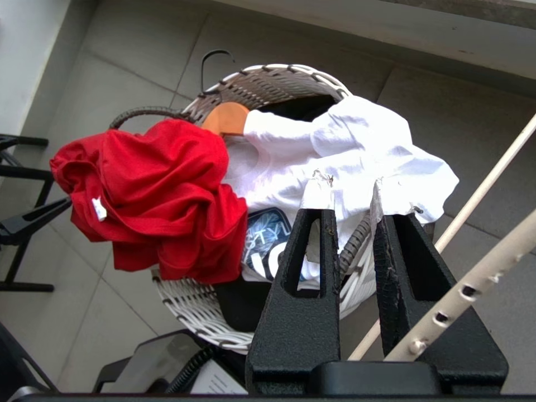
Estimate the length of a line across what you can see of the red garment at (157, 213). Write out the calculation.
Actual span ~ 17.0 cm
Edges: (131, 134), (179, 278)
Apparent span = sqrt((179 - 131)**2 + (278 - 134)**2) = 152 px
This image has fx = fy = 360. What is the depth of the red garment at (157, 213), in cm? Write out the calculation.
Distance = focal length * actual span / apparent span = 360 * 17.0 / 152 = 40.3 cm
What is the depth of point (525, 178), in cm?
59.7
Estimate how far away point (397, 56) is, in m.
0.703
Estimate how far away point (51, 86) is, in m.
1.291
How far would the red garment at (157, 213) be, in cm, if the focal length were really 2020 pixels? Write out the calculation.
Distance = focal length * actual span / apparent span = 2020 * 17.0 / 152 = 225.9 cm
